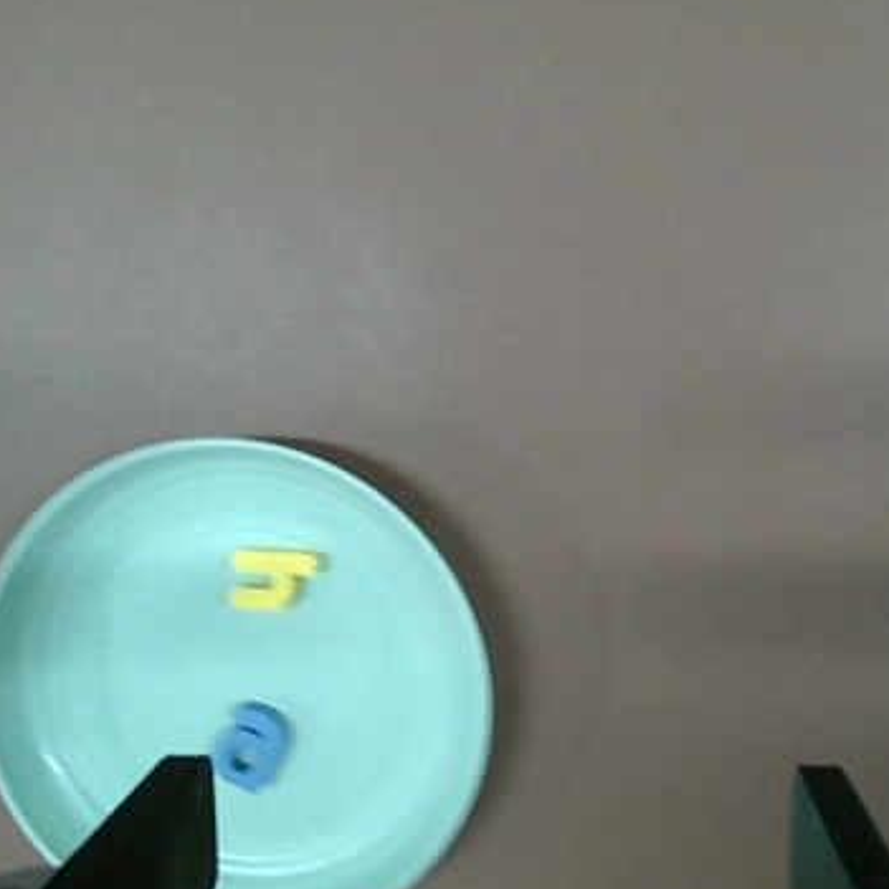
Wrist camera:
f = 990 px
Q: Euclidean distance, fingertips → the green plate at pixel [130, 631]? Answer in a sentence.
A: From the end effector fingertips to the green plate at pixel [130, 631] it is 28.3 cm.
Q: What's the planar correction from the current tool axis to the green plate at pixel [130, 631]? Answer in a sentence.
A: To line the gripper up with the green plate at pixel [130, 631] in its own frame, it should move 16.6 cm left and 3.5 cm down.
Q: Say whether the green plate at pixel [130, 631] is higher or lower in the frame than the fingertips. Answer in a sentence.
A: In the frame, the green plate at pixel [130, 631] appears higher than the fingertips.
